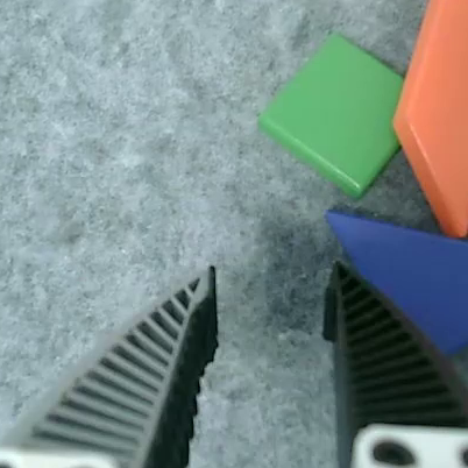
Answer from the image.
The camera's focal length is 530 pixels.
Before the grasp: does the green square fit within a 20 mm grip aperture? no
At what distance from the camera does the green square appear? 132 mm.
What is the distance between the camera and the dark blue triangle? Estimated at 121 mm.
